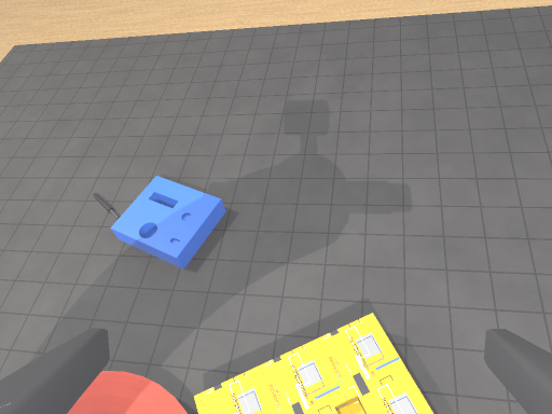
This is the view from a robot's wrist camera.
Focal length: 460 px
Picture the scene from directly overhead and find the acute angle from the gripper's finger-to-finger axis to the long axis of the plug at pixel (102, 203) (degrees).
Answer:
45
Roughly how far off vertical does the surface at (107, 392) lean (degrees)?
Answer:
62
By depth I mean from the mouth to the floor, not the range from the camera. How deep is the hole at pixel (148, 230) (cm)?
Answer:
1.3
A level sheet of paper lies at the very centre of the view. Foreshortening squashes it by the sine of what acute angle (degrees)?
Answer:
51
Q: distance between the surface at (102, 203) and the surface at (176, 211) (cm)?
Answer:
11.7
